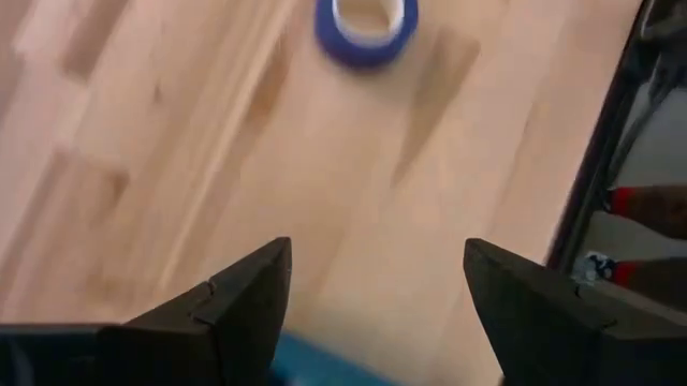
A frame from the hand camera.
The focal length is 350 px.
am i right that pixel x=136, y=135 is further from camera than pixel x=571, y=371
yes
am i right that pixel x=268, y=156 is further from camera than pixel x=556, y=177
no
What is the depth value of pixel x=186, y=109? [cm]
21.0 centimetres
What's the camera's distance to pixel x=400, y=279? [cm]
23.4 centimetres
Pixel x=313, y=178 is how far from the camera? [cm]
22.3 centimetres
